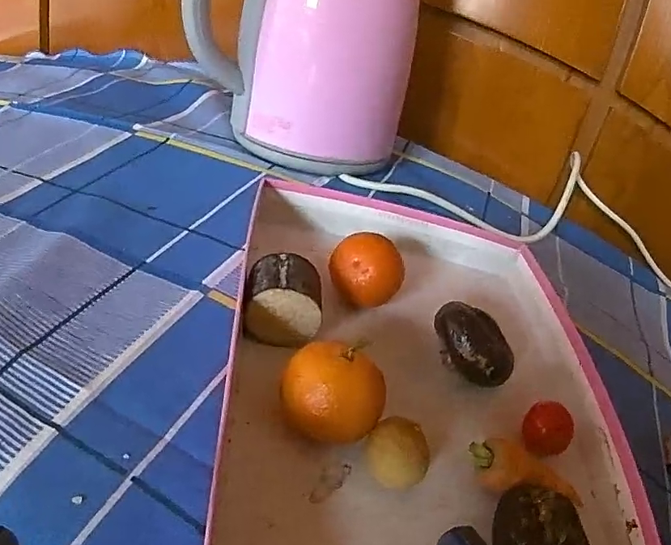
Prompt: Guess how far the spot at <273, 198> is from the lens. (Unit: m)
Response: 0.302

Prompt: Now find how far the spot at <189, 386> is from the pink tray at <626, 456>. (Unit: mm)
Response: 202

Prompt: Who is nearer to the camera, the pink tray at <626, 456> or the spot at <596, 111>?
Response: pink tray at <626, 456>

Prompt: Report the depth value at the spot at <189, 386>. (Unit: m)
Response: 0.191

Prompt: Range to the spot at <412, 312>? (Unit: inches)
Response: 10.7

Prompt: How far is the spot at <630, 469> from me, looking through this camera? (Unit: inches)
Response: 7.4

